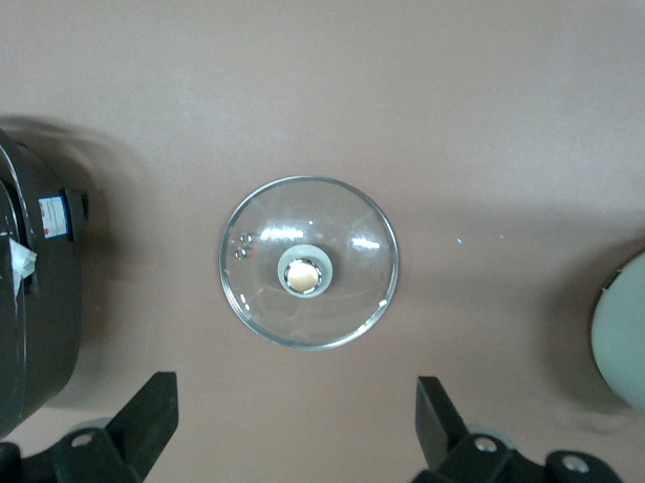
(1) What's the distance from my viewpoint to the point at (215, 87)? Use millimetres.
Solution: 517
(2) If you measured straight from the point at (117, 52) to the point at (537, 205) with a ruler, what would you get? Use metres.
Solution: 0.574
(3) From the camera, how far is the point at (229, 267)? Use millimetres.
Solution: 557
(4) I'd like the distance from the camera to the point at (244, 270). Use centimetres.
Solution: 55.7
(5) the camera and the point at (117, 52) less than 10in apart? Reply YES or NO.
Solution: NO.
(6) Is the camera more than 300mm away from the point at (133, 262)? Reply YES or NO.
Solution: YES.
